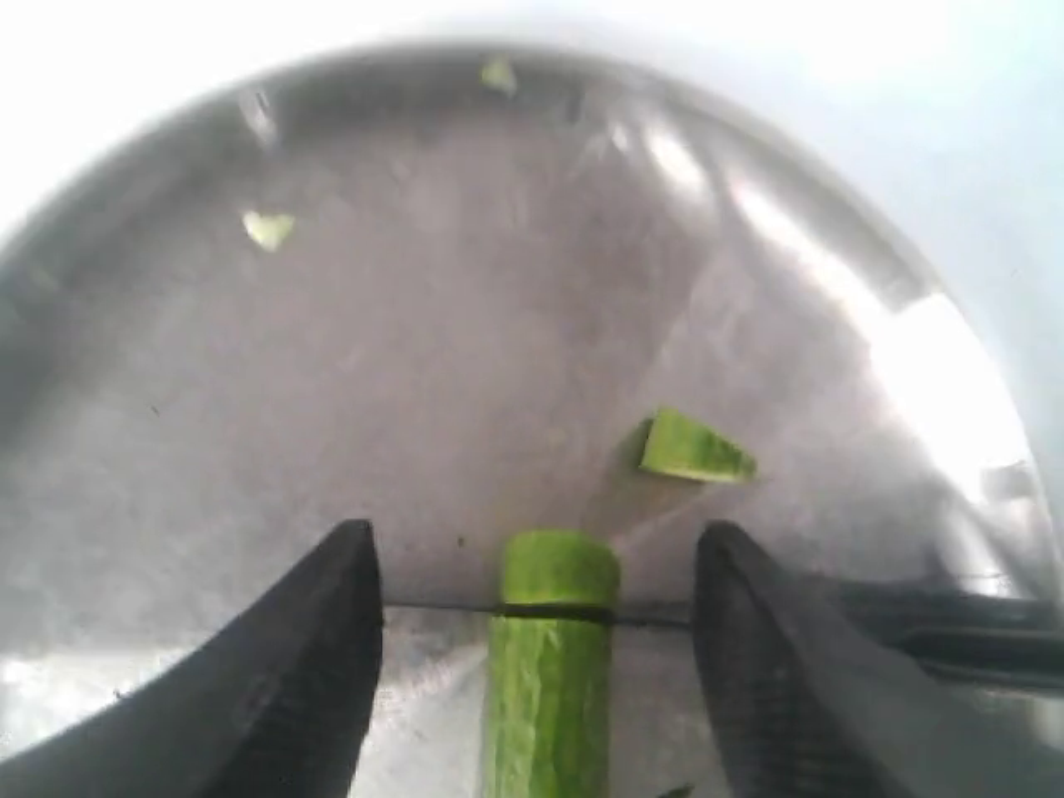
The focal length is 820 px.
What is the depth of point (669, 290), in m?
0.203
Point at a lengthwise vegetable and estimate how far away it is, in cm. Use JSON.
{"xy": [549, 682], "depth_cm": 15.9}
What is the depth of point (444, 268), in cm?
19.6
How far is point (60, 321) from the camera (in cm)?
17.4
